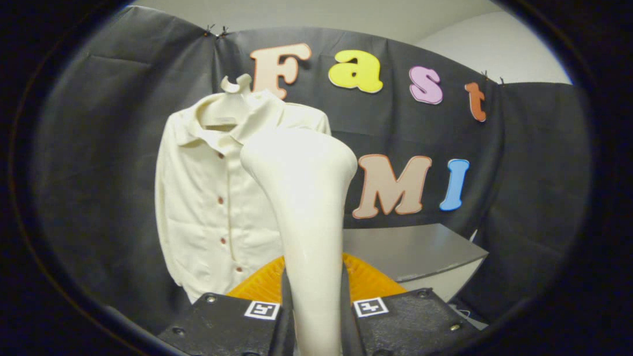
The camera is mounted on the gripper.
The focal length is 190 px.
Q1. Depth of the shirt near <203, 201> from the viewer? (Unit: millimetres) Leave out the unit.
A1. 327

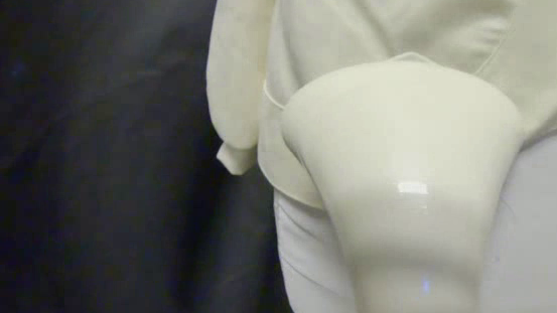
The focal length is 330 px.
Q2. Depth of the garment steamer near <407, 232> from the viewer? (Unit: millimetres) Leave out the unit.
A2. 87

